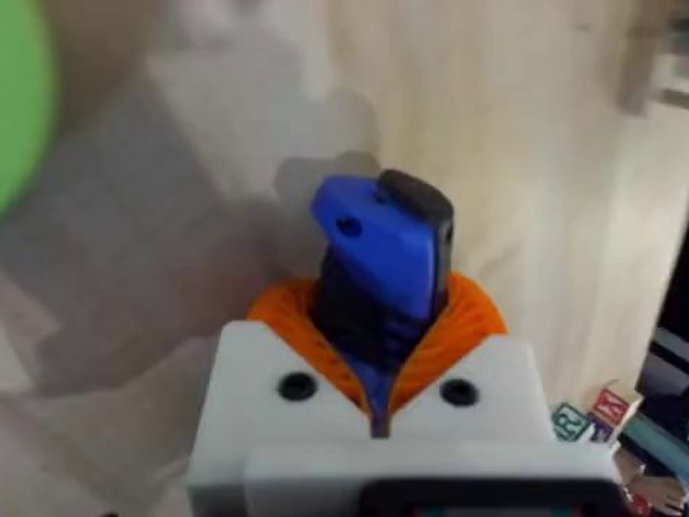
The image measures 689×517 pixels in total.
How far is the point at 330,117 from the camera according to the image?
0.554 ft

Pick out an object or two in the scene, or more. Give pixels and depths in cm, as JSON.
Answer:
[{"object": "blue screwdriver", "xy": [381, 257], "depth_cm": 15.7}]

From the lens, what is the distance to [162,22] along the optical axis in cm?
12.7

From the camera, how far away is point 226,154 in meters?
0.15

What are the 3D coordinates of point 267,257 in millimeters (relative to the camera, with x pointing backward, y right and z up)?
(-180, -26, 0)

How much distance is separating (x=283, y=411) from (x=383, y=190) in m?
0.08

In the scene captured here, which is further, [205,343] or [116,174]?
[205,343]

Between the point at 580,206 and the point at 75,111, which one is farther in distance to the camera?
the point at 580,206

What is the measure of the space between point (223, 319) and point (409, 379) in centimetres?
7.6

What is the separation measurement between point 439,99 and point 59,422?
0.17 metres

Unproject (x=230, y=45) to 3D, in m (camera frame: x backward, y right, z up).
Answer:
(-0.139, -0.030, 0.056)

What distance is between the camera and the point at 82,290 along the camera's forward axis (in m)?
0.14

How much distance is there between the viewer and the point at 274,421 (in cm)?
11.7

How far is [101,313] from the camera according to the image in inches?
5.95

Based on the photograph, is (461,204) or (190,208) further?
(461,204)

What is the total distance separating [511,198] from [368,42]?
12.8 cm

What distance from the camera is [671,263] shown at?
49.1cm

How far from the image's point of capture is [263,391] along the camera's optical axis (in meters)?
0.12
